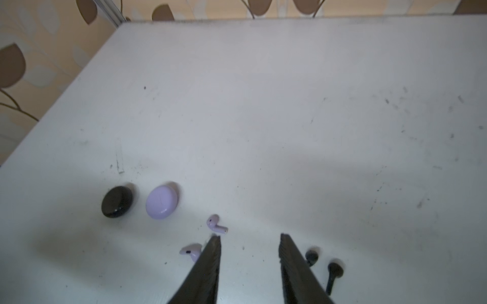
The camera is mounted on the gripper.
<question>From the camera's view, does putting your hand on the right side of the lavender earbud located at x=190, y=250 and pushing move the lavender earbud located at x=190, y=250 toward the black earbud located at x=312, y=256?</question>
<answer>No</answer>
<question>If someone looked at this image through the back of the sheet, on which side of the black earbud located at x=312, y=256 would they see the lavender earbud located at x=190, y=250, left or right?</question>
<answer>Right</answer>
